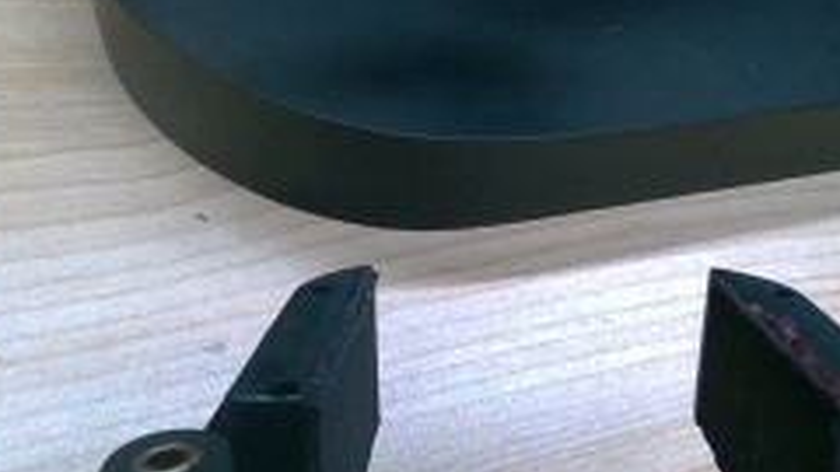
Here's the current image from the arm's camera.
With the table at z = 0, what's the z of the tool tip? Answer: 39 mm.
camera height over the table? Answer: 135 mm.
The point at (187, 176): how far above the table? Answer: 0 mm.
